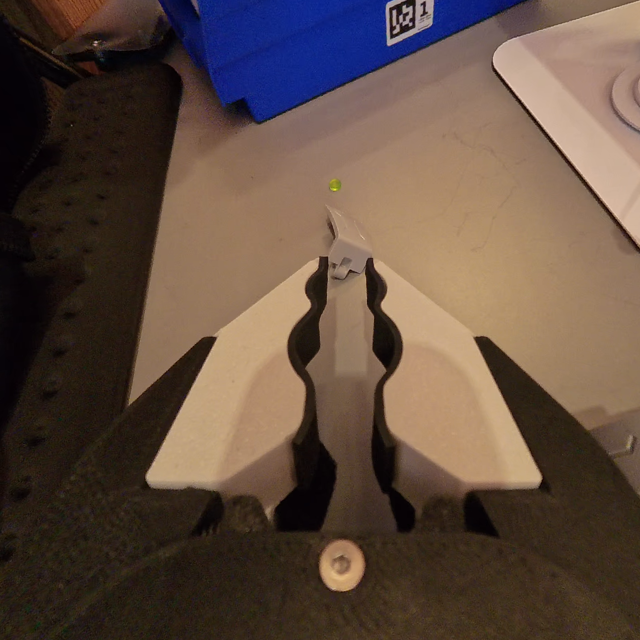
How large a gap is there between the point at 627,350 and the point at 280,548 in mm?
188

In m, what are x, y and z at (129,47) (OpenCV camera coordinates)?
(-0.163, -0.239, 0.338)

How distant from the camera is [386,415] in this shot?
75 mm

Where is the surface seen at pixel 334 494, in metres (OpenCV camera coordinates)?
(0.008, 0.075, 0.172)

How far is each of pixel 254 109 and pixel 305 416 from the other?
27.1cm

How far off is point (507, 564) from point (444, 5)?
34.6 cm

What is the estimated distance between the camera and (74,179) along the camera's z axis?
0.889 ft

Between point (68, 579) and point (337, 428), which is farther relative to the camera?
point (337, 428)

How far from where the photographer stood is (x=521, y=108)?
0.25 meters

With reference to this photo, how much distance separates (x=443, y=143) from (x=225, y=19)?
0.497 ft

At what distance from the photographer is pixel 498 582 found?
48 millimetres

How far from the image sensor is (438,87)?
0.892 ft

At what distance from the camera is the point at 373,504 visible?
16.7cm

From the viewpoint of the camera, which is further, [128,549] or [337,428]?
[337,428]

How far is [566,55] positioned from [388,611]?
350 mm

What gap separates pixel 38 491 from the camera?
7.06 inches

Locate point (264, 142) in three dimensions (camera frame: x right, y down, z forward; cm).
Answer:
(-3.8, -13.2, 28.3)

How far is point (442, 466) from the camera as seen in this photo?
66 millimetres

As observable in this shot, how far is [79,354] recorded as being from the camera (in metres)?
0.21

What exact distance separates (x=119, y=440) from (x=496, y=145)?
0.853ft
